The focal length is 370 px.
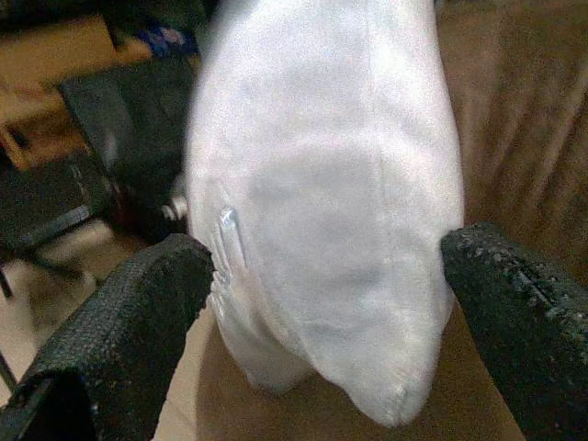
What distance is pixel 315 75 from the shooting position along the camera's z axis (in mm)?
105

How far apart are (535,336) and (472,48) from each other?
1.637ft

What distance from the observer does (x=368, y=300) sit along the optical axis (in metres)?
0.098

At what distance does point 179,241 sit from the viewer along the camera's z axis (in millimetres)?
97

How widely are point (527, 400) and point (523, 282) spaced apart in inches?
0.95

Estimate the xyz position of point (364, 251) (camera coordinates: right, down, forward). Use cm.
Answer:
(1.9, 0.9, 9.8)

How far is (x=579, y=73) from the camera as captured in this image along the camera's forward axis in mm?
412

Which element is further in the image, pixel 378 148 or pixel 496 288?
pixel 378 148

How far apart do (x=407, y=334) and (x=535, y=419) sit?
0.032 meters

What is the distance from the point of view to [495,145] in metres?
0.467

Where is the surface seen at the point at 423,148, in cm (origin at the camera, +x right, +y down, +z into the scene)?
(3.6, -1.9, 10.0)

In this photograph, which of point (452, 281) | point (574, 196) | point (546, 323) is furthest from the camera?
point (574, 196)

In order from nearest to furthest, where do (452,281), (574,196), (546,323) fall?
(546,323), (452,281), (574,196)

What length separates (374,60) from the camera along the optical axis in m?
0.102

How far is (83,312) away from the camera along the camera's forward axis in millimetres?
65

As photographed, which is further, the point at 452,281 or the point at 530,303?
the point at 452,281

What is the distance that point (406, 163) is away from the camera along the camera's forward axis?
0.097 m

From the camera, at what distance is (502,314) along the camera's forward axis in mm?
74

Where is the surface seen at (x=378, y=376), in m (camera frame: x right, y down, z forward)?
(0.023, 0.041, 0.097)

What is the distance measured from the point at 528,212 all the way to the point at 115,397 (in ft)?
1.702

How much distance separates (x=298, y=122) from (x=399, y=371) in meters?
0.074

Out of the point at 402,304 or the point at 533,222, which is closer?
the point at 402,304

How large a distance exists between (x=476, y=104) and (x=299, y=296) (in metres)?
0.463
